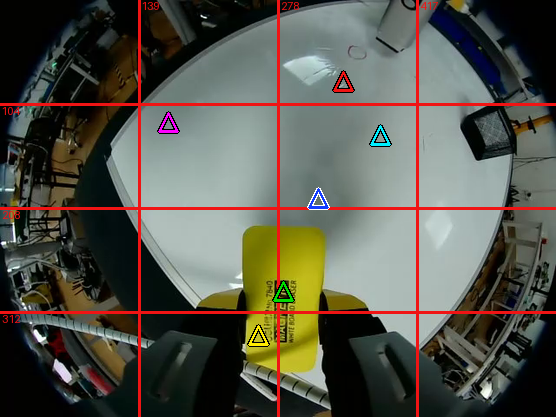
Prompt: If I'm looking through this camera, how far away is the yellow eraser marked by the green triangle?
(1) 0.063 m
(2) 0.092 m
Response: 2

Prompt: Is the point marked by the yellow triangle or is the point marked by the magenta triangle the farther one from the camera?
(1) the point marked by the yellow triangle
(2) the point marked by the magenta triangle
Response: 2

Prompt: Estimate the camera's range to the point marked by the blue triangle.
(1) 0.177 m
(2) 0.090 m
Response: 1

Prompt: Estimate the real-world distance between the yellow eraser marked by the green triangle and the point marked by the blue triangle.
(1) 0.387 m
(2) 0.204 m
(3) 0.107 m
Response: 3

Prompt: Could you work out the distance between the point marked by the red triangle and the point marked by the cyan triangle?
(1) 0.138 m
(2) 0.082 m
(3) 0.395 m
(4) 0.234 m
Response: 2

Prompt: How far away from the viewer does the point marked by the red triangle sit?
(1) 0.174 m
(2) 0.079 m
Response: 1

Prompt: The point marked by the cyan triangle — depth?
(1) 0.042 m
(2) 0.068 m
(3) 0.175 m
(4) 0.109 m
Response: 3

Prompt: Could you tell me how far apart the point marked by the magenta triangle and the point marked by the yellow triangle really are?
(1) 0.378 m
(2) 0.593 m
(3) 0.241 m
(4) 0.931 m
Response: 3

